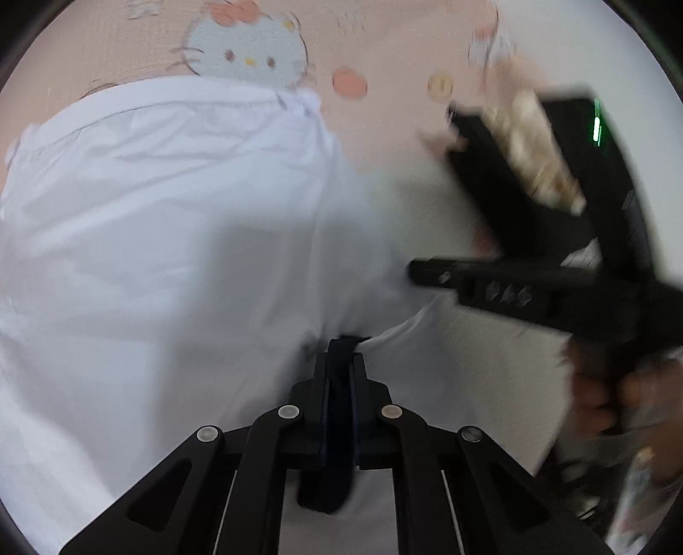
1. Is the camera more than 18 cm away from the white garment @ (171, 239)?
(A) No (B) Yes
A
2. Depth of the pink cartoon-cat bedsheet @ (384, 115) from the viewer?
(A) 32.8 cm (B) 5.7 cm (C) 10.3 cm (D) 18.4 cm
A
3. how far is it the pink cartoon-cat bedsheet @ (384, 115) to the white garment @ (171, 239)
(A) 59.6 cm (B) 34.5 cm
B
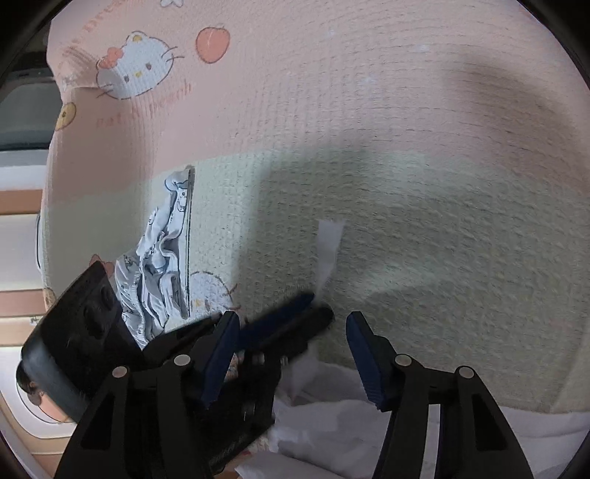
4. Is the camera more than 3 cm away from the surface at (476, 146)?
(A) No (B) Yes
B
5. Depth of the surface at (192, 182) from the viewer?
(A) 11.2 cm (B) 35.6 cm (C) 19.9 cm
C
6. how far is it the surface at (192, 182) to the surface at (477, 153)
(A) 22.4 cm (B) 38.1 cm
A
